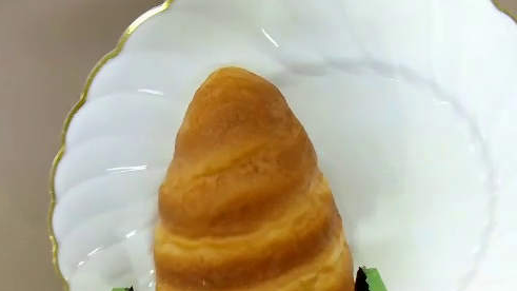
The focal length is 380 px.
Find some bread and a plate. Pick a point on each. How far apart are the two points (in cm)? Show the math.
Bread: at (247, 240), depth ≈ 10.6 cm
Plate: at (425, 135), depth ≈ 12.5 cm
Gap in the image plane ≈ 7.6 cm
Depth gap = 12.5 - 10.6 = 1.9 cm
Distance = √(gap in the image plane² + depth gap²) = √(7.6² + 1.9²) = 7.8 cm
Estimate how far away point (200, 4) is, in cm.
10.5
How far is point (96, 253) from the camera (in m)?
0.142
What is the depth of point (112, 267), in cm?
14.5
